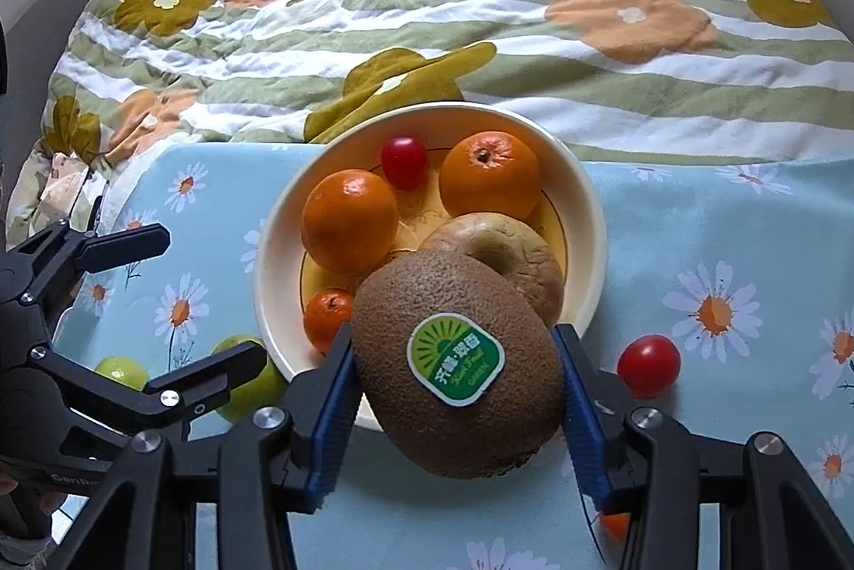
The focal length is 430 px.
In a mirrored copy of this image, which would be further left, the red tomato seen at (x=649, y=366) or the mandarin seen at (x=349, y=217)?

The red tomato.

Suppose the red tomato seen at (x=649, y=366) stays put and the mandarin seen at (x=349, y=217) gets nudged toward it. Seen from the camera, does the mandarin seen at (x=349, y=217) slide right or left?

Right.

If the picture were mirrored top-to-bottom, would the red tomato seen at (x=649, y=366) then sit nearer the top edge than the mandarin seen at (x=349, y=217)?

Yes.

